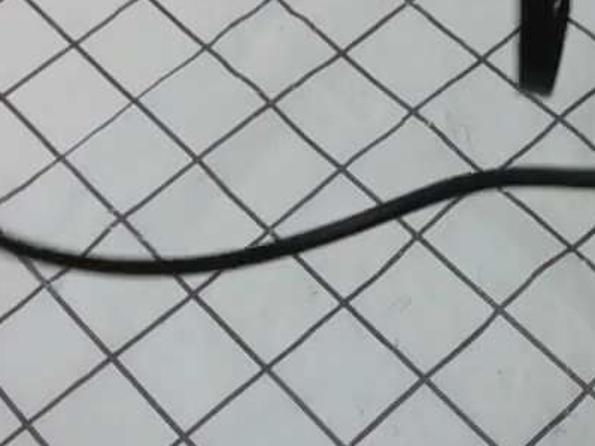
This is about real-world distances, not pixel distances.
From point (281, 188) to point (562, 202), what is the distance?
0.10m

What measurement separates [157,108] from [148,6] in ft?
0.16

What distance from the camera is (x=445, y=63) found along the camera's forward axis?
1.624 feet

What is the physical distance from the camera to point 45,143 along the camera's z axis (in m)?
0.51

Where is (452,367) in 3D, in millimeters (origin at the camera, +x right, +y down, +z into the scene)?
(49, 46, 425)

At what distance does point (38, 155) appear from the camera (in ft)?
1.65

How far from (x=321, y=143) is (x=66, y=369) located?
11.6 cm

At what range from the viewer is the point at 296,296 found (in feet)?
1.48

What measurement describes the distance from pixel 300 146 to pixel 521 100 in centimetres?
8.0

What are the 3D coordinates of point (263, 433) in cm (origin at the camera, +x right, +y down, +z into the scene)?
(-1.1, 6.6, 42.6)

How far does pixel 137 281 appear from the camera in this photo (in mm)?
466

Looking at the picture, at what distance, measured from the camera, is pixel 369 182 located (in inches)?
18.49

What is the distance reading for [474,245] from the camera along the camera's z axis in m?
0.45

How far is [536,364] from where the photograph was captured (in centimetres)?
42.0

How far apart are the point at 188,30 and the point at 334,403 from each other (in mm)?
168

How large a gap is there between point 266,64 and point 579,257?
0.465 ft

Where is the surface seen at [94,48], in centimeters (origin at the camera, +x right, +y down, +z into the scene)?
(-7.4, -6.5, 52.4)

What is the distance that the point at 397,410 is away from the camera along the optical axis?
0.42 meters
